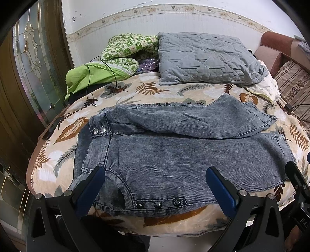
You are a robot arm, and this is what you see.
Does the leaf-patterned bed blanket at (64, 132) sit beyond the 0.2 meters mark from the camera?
Yes.

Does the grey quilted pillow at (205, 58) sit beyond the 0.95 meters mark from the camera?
No.

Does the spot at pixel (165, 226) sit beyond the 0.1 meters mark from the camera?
Yes.

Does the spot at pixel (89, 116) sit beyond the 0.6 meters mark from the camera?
No.

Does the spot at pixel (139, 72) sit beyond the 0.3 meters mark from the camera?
Yes.

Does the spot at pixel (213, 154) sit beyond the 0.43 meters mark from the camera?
No.

